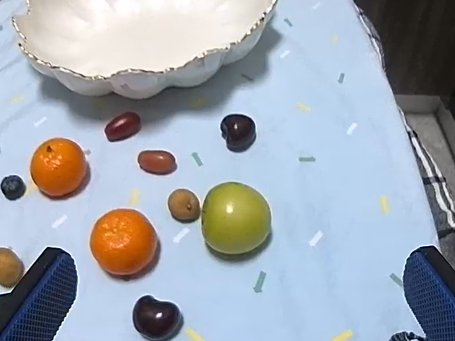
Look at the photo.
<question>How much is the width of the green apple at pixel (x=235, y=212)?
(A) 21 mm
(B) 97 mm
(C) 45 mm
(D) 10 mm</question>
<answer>(C) 45 mm</answer>
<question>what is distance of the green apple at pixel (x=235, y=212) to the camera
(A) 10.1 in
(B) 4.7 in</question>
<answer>(A) 10.1 in</answer>
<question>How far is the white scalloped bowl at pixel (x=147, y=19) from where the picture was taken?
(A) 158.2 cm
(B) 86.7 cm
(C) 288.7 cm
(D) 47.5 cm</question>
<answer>(D) 47.5 cm</answer>
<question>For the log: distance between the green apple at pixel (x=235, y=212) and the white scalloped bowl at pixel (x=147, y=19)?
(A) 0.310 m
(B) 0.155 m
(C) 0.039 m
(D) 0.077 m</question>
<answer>(A) 0.310 m</answer>
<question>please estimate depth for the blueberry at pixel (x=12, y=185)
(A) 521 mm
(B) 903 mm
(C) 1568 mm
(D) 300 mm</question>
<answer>(D) 300 mm</answer>
